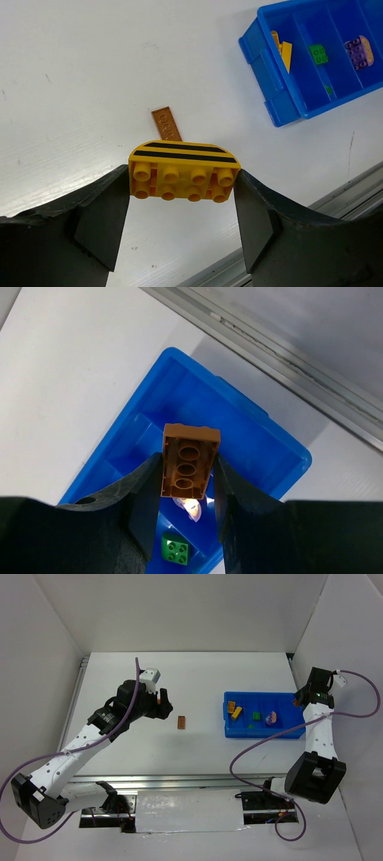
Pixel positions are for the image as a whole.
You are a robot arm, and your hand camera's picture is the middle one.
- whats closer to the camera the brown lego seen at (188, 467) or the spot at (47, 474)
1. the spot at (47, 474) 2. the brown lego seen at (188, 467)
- 2. the brown lego seen at (188, 467)
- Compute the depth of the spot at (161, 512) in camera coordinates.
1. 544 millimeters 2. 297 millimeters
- 2. 297 millimeters
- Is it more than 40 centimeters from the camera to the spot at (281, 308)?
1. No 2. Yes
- 1. No
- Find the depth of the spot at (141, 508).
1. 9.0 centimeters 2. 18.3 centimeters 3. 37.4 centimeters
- 1. 9.0 centimeters
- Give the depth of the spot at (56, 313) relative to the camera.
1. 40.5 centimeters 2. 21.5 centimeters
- 1. 40.5 centimeters
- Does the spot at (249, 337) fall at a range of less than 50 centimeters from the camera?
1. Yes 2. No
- 1. Yes
